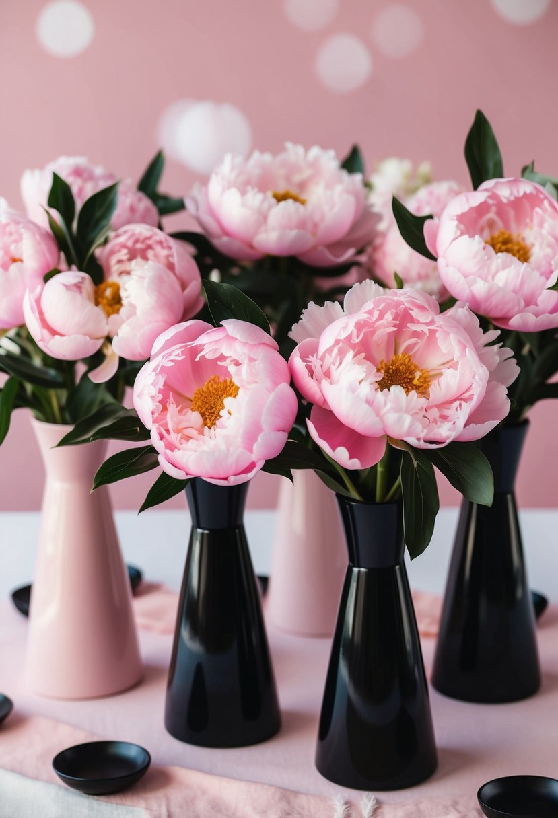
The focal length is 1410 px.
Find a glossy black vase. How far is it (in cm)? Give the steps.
Position in the image: (375, 665)
Endpoints: (372, 503), (377, 788)
Size in the image = √((377 - 372)² + (788 - 503)²) = 285 px
Real size ≈ 20.1 cm
Depth = focal length · real size / size in the image = 1410 · 20.1 / 285 = 99.4 cm
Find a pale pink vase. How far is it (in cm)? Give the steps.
Position in the image: (78, 582)
Endpoints: (68, 428), (87, 697)
Size in the image = √((87 - 68)² + (697 - 428)²) = 270 px
Real size ≈ 21.9 cm
Depth = focal length · real size / size in the image = 1410 · 21.9 / 270 = 114.4 cm
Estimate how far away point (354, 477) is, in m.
0.984
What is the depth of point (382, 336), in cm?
91.7
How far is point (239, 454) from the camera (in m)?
0.884
